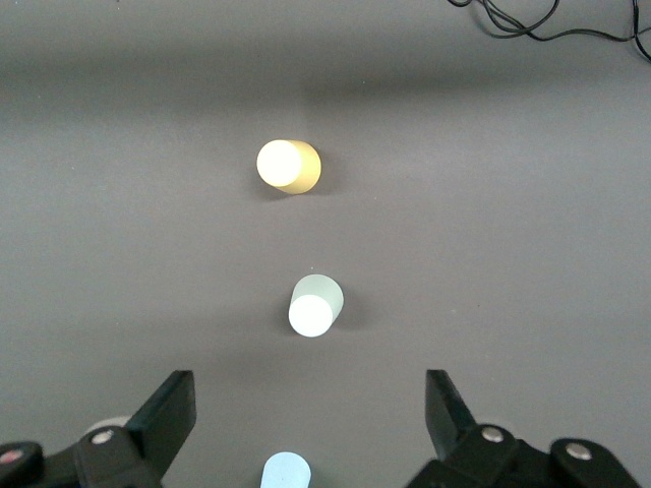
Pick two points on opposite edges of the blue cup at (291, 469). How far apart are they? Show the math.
Actual size ≈ 7.4 cm
Endpoints: (262, 469), (310, 469)
Size in the image = 310 - 262 = 48 px
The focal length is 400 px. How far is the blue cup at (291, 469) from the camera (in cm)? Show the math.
Distance from the camera = focal length · actual size / size in the image = 400 · 7.4 / 48 = 61.7 cm
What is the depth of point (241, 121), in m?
0.564
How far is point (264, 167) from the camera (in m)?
0.484
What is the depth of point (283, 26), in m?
0.546
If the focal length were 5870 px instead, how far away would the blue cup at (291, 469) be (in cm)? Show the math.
Distance from the camera = focal length · actual size / size in the image = 5870 · 7.4 / 48 = 905.0 cm
